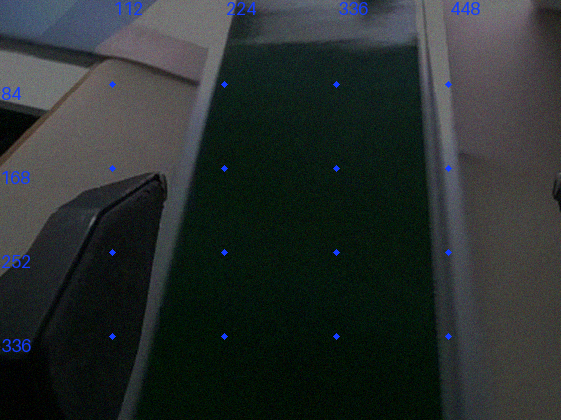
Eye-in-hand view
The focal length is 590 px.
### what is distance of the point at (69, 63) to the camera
Roughly 487 mm from the viewpoint.

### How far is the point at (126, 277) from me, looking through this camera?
Estimated at 85 mm.

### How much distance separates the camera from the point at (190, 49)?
Roughly 323 mm.

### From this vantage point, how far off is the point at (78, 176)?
It's roughly 282 mm from the lens.

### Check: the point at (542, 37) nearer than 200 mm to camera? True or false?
False.

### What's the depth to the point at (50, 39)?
The camera is 502 mm from the point at (50, 39).

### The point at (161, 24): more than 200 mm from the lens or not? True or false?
True.

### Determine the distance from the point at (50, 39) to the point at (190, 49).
Best guess: 239 mm.

